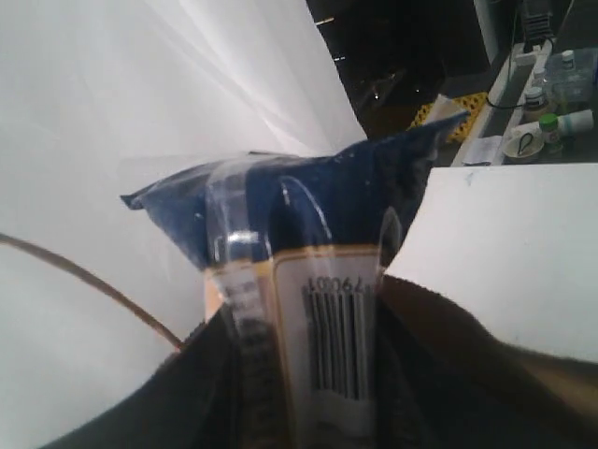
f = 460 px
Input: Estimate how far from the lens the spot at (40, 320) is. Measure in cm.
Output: 42.6 cm or so.
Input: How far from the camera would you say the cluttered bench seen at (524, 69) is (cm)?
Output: Roughly 213.0 cm from the viewpoint.
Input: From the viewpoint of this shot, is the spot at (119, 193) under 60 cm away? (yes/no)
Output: Yes
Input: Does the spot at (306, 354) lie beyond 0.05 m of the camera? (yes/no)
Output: Yes
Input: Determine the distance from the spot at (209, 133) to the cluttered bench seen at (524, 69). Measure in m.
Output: I get 2.010 m.
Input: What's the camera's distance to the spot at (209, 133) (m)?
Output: The spot at (209, 133) sits about 0.568 m away.
